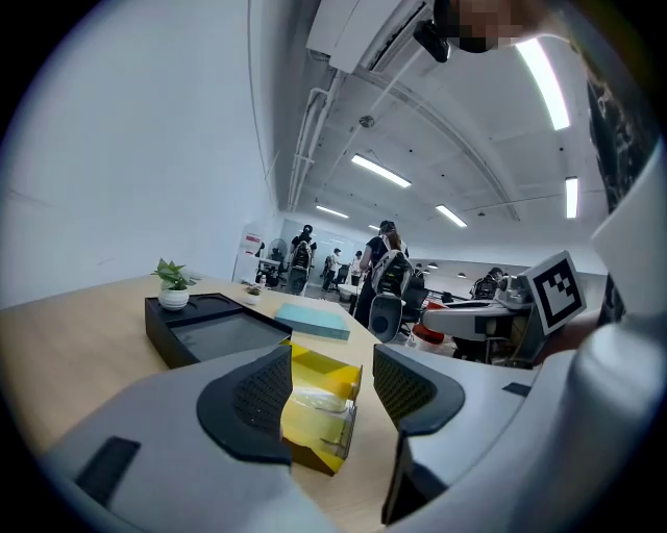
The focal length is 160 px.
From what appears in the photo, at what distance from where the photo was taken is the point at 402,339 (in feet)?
8.70

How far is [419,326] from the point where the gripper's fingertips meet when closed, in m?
0.13

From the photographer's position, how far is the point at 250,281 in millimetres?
2178

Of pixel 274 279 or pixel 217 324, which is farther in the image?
pixel 274 279

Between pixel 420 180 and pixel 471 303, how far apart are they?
15.136 feet

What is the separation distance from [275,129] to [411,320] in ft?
12.62

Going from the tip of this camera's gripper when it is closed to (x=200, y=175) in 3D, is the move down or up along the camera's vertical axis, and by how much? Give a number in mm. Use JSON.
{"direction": "up", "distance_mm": 622}

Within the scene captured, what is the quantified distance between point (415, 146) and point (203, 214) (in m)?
3.71

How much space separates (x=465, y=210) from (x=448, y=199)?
2.621ft

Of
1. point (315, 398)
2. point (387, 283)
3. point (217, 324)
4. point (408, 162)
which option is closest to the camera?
point (315, 398)

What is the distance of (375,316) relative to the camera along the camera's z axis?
148.1 centimetres

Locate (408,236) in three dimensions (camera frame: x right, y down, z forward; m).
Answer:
(3.056, -1.220, 6.083)

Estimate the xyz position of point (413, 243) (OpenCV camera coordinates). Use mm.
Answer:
(3211, -944, 5945)

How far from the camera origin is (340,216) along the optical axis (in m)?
5.60

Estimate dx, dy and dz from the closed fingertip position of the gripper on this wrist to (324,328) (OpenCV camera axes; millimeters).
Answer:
(-38, 151, 386)

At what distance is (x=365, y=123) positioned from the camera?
1.62 meters

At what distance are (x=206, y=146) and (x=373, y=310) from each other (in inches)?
71.99

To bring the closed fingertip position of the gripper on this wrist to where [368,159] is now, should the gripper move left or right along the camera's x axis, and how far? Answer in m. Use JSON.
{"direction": "right", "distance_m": 0.584}

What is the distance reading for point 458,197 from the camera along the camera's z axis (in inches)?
140.06

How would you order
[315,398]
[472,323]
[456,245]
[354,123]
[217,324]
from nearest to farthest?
1. [472,323]
2. [315,398]
3. [217,324]
4. [354,123]
5. [456,245]

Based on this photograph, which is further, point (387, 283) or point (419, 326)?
point (387, 283)

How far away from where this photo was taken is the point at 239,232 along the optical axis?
1.92 metres

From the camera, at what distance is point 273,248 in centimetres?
518.8

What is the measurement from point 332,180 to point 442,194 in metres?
3.38

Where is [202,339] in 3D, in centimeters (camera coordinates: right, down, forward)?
(-21.5, 12.1, 20.1)

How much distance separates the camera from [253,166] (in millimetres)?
1652

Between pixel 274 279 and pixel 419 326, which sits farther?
pixel 274 279
